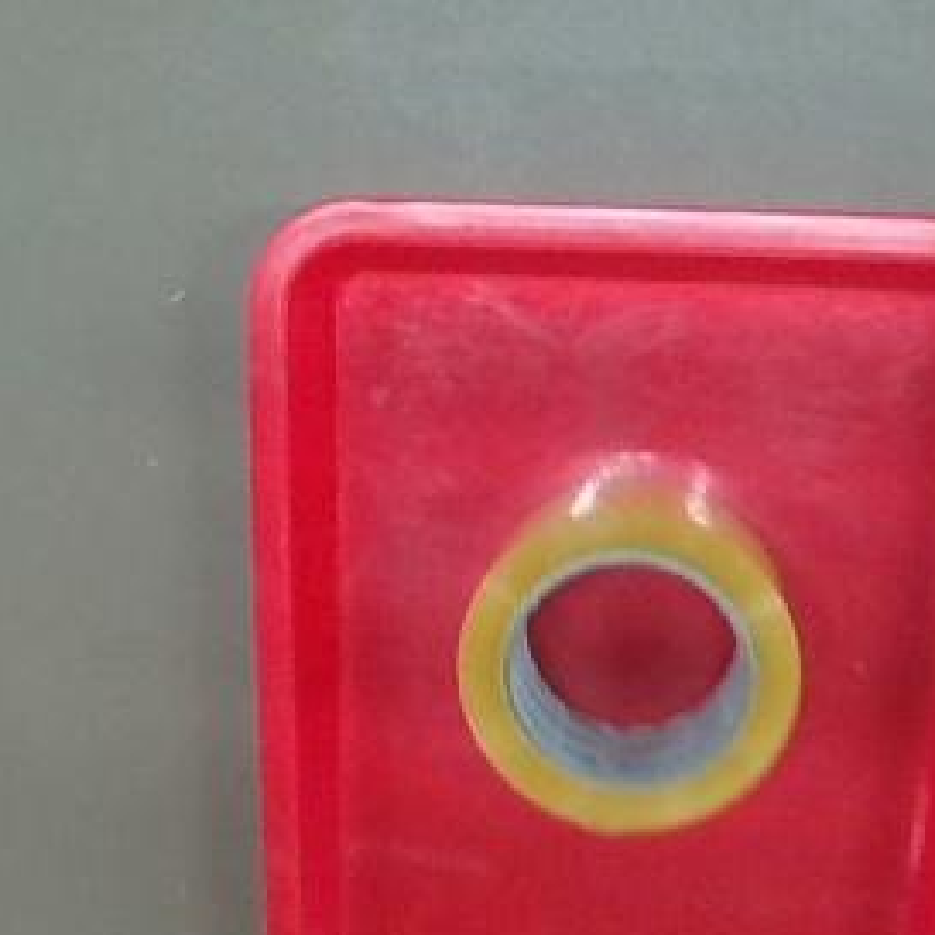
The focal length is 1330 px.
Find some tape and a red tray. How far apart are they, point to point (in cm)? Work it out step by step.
Tape: at (666, 775), depth ≈ 44.6 cm
Red tray: at (847, 381), depth ≈ 44.1 cm
Gap across the image ≈ 14.5 cm
Depth gap = 44.6 - 44.1 = 0.5 cm
Total distance = √(gap across the image² + depth gap²) = √(14.5² + 0.5²) = 14.5 cm
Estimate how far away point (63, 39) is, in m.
0.442
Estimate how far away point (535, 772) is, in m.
0.448
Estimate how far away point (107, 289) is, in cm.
46.6
